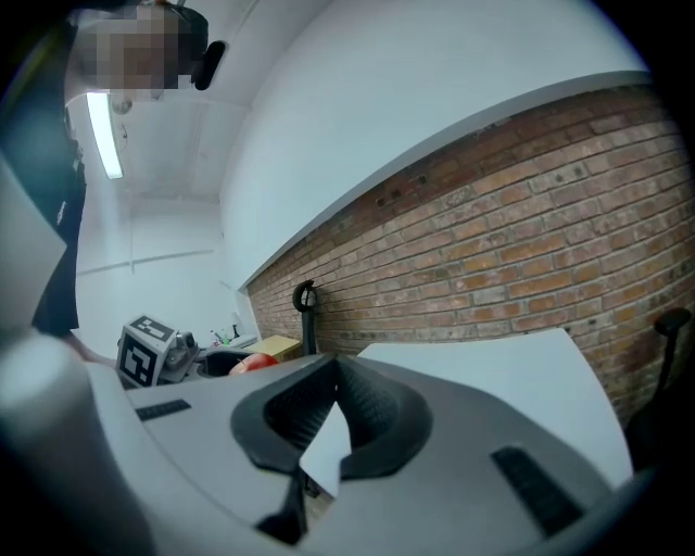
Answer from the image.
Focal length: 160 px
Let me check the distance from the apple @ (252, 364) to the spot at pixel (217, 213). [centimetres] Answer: 289.9 cm.
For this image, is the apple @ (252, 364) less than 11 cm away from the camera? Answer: No.
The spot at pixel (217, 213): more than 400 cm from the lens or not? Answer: No.
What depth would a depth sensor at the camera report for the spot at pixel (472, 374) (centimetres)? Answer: 34.8 cm.
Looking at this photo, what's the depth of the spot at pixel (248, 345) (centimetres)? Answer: 170.5 cm.
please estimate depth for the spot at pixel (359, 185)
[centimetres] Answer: 55.7 cm.
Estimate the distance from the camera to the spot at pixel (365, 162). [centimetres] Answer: 50.6 cm.
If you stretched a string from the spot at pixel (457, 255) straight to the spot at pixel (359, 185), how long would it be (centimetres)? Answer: 42.6 cm.
